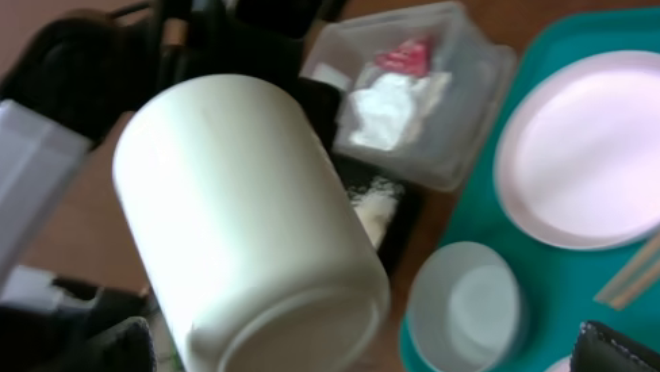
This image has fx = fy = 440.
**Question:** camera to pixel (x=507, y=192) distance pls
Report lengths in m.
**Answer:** Pixel (x=507, y=192) sits about 0.425 metres away.

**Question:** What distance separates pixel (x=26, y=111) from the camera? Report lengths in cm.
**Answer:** Pixel (x=26, y=111) sits about 25.6 centimetres away.

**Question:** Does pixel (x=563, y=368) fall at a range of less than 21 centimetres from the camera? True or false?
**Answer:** False.

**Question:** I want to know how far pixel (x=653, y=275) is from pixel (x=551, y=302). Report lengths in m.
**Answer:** Roughly 0.084 metres.

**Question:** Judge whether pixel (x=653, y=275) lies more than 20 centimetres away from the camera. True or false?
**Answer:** True.

